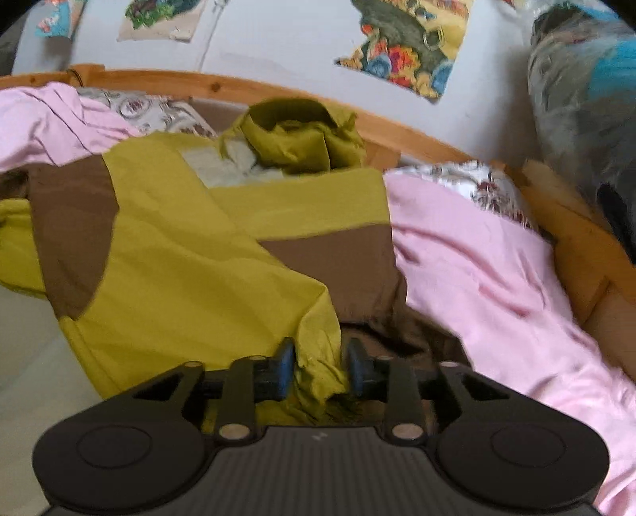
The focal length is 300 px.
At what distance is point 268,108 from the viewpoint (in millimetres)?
420

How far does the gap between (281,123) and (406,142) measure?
24.5 cm

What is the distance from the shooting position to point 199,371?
81 mm

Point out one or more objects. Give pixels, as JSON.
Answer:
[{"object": "jacket", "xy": [191, 270]}]

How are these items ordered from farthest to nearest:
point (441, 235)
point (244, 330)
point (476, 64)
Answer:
point (476, 64), point (441, 235), point (244, 330)

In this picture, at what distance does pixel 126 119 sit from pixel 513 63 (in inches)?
33.48

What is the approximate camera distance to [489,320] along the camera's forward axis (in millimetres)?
242

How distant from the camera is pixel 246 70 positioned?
20.59 inches

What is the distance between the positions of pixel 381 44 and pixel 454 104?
0.691ft

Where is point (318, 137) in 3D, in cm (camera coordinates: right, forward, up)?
(-0.7, 39.3, 20.0)

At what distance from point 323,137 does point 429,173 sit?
19.1 cm

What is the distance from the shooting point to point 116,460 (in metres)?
0.038

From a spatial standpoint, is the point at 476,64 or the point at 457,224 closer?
the point at 457,224

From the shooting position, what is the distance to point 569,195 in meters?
0.362

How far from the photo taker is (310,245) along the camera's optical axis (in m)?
0.281

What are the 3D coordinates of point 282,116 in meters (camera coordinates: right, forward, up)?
(-0.067, 0.435, 0.266)

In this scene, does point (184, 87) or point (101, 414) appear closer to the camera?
point (101, 414)

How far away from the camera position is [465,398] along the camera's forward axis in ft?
0.213
